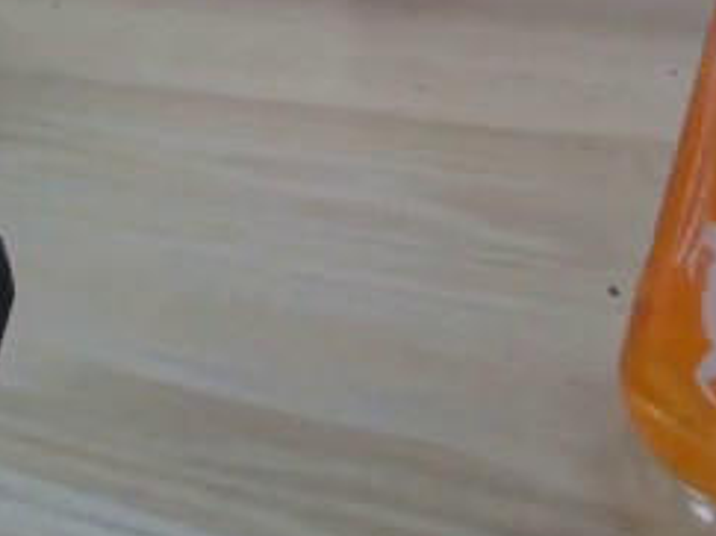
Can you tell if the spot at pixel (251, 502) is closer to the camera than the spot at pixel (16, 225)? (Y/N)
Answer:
Y.
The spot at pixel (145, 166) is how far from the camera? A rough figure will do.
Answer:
Approximately 0.33 m.
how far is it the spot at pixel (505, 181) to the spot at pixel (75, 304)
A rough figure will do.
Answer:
Approximately 0.14 m.
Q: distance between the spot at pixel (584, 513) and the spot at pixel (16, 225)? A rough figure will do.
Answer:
Approximately 0.20 m.
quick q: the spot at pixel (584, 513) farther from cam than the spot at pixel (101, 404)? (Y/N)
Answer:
N.
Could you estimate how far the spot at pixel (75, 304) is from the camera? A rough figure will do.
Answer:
Approximately 0.27 m.
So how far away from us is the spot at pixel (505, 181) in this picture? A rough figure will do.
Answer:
Approximately 0.31 m.
